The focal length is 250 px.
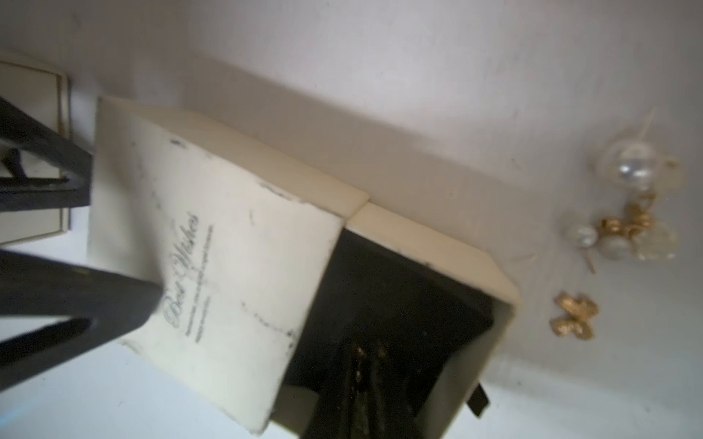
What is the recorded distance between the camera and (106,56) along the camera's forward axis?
0.110 meters

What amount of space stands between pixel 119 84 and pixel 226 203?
0.095 meters

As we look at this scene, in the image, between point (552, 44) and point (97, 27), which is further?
point (97, 27)

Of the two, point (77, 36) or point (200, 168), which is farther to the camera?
point (77, 36)

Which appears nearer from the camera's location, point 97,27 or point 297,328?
point 297,328

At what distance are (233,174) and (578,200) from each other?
0.109 m

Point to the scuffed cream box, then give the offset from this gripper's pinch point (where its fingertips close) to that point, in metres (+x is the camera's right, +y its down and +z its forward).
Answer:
(227,266), offset (-0.038, -0.037, -0.021)

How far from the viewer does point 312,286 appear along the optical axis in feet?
0.224

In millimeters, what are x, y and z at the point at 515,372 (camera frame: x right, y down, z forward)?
(64, 57, 97)

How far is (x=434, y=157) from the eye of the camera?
0.285 ft

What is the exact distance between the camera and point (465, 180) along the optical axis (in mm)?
86

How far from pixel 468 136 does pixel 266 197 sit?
0.223ft

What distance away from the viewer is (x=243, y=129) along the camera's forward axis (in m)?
0.102

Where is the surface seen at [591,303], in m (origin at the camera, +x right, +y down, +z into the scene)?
(0.083, 0.028, 0.085)

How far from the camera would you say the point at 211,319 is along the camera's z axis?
79mm

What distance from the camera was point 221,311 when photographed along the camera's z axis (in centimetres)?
7.8

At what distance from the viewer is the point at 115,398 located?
0.157m

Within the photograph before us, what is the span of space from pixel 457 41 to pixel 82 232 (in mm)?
198
